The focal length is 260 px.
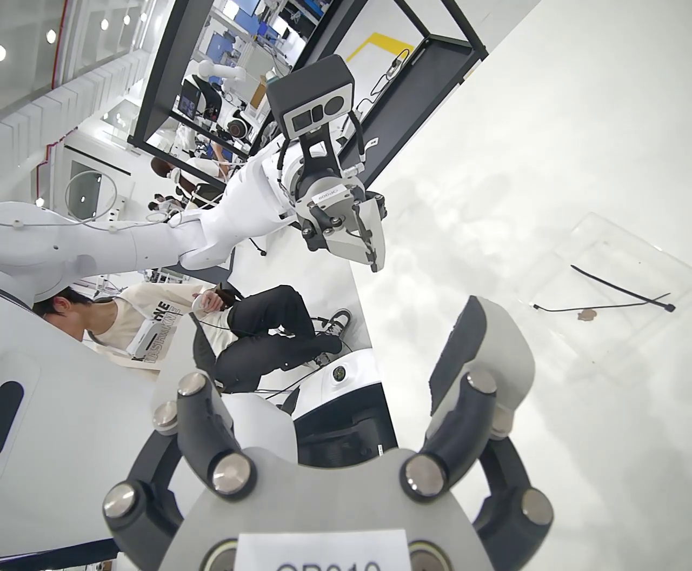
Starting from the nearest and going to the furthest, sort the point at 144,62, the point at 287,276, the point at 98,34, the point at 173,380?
1. the point at 173,380
2. the point at 287,276
3. the point at 98,34
4. the point at 144,62

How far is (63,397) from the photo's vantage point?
27.4 centimetres

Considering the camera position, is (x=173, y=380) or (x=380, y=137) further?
(x=380, y=137)

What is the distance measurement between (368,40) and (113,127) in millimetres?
3771

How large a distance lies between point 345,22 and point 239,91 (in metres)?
1.91

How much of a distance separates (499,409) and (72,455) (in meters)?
0.41

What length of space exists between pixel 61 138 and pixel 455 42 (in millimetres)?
4823

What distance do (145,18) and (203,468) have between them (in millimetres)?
5782

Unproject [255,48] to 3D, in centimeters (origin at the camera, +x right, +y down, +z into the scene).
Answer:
(-97.9, -291.8, 312.5)

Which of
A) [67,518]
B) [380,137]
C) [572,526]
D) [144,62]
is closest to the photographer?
[572,526]

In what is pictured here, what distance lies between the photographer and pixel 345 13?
63.0cm

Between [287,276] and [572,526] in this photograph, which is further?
[287,276]

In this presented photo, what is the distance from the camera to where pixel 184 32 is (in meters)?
0.60

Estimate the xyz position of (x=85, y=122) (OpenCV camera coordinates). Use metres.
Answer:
(-3.462, -2.203, 3.385)

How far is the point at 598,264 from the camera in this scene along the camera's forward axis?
0.22 metres

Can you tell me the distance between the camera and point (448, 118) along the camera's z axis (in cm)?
42.4

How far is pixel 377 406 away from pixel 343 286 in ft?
2.62

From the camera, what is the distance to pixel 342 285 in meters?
1.44

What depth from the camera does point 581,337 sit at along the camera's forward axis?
0.21 meters

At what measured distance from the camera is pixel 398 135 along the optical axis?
88.1 cm

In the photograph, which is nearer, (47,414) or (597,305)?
(597,305)

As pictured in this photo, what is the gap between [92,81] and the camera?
320.2 cm

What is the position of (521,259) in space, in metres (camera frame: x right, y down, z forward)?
(0.205, -0.022, 0.273)
